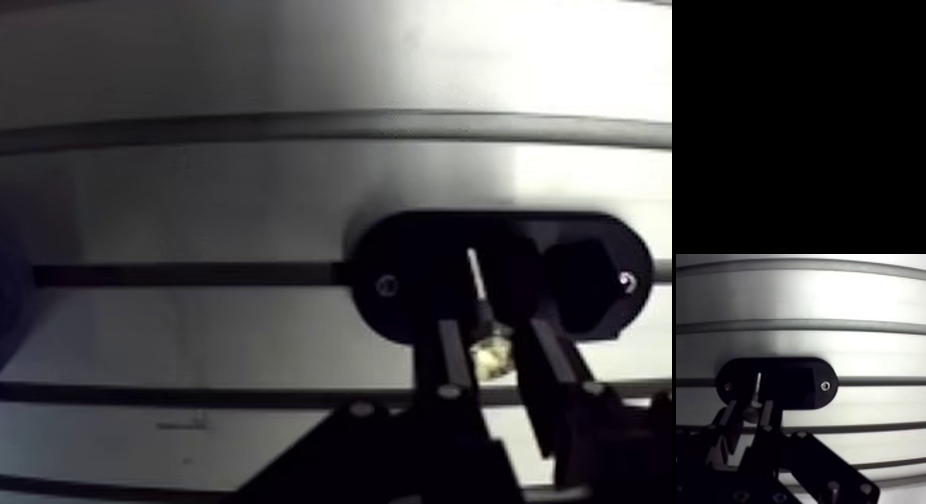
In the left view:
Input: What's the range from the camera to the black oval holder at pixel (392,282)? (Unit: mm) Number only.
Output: 209
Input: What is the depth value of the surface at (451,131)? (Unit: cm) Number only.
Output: 20.9
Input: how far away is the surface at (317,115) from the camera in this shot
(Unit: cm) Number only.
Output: 20.9
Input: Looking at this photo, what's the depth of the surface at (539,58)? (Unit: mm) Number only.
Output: 194
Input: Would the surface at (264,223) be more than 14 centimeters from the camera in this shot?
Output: yes
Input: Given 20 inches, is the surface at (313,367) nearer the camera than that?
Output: yes
